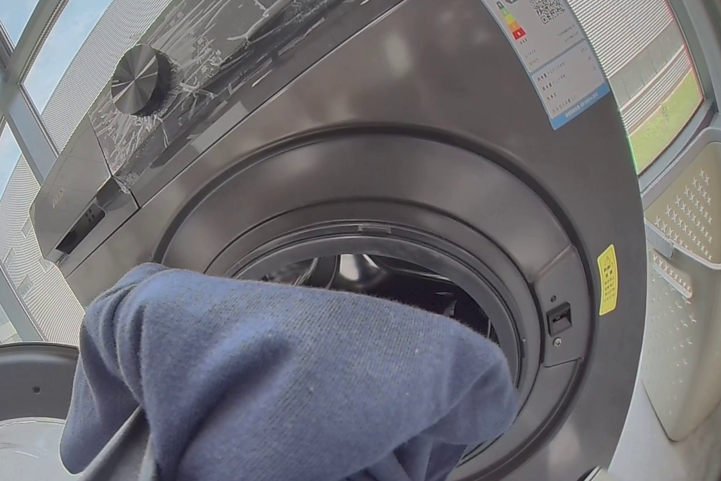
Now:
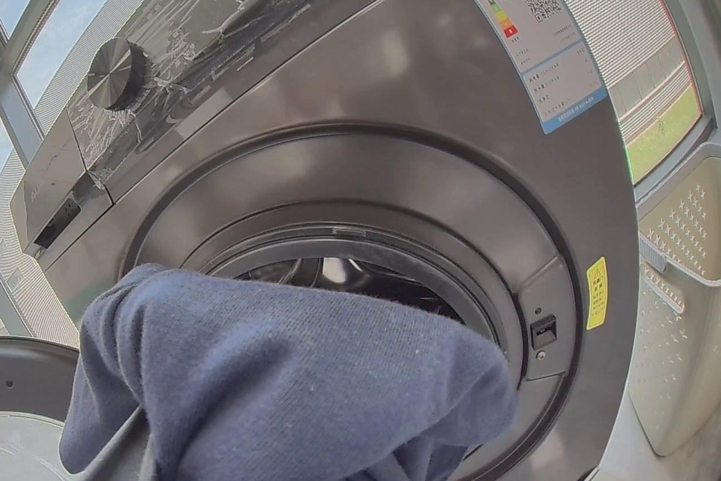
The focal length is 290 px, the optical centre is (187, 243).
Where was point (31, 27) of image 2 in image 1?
[36, 36]
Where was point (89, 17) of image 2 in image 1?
[94, 24]
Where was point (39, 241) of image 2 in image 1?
[61, 247]
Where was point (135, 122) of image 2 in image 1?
[162, 127]
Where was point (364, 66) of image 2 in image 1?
[385, 70]
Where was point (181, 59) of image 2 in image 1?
[207, 64]
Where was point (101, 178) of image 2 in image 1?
[127, 183]
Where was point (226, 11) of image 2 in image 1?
[251, 18]
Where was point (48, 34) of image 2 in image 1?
[54, 42]
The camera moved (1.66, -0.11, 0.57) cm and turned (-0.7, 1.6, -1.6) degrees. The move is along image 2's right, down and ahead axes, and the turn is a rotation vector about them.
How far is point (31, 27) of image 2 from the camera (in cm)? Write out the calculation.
Match in image 1: (36, 36)
Lens distortion: too large to triangulate
Depth by eye ~ 120.4 cm
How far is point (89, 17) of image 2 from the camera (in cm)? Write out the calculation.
Match in image 1: (94, 24)
Lens distortion: too large to triangulate
Depth by eye ~ 106.9 cm
